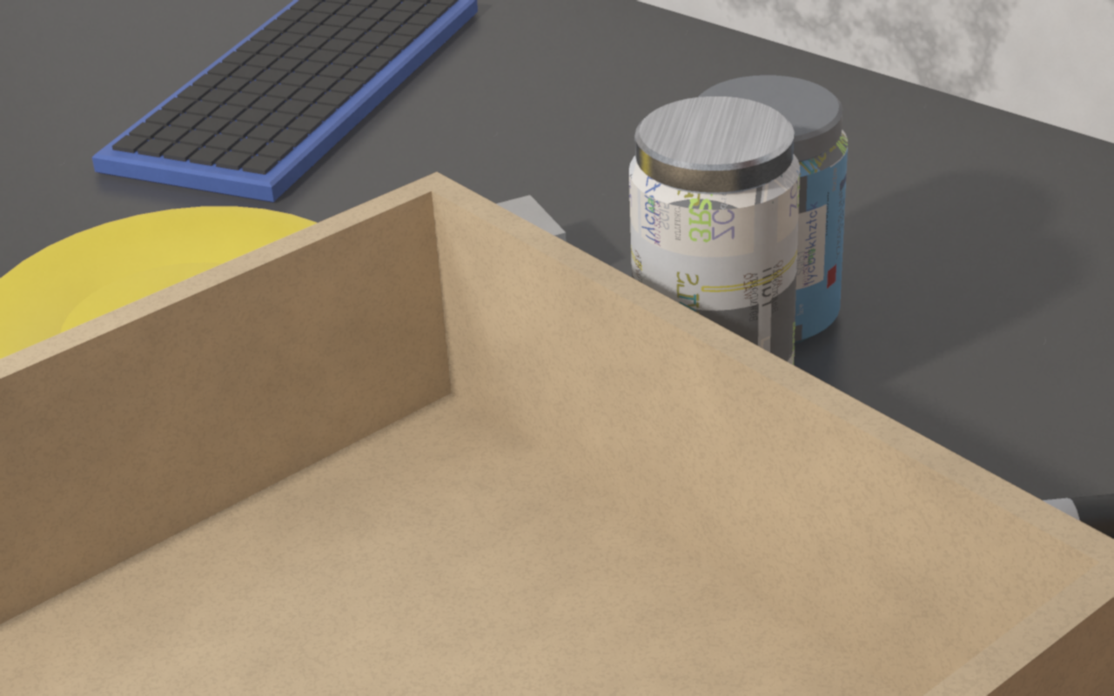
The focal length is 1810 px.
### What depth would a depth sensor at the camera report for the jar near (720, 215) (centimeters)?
80 cm

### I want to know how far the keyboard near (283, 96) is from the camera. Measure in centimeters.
119 cm

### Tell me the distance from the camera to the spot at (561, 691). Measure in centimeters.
74 cm

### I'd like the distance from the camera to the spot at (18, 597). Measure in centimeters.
79 cm

